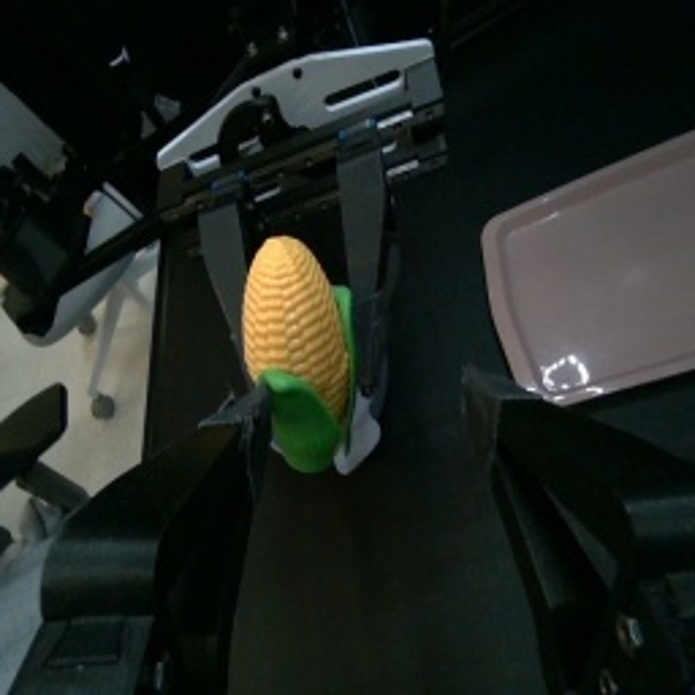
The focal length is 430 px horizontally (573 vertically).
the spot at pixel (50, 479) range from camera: 68 centimetres
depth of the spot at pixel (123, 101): 57 centimetres
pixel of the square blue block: not found
